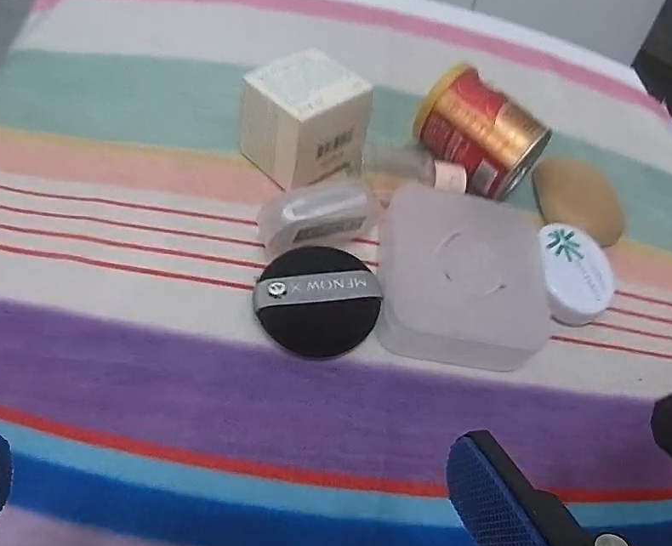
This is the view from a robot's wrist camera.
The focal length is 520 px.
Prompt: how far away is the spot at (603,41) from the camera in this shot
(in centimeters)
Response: From the lens, the spot at (603,41) is about 107.3 centimeters away.

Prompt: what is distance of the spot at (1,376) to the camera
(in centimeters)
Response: The estimated depth of the spot at (1,376) from the camera is 18.7 centimeters.

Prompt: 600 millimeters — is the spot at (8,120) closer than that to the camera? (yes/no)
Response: yes

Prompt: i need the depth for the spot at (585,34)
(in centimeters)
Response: The spot at (585,34) appears at a camera distance of 107.0 centimeters.

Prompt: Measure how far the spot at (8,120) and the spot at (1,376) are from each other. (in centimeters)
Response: The segment joining the spot at (8,120) and the spot at (1,376) has a length of 16.8 centimeters.

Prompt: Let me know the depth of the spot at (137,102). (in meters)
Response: Measured from the camera, the spot at (137,102) is 0.287 meters away.

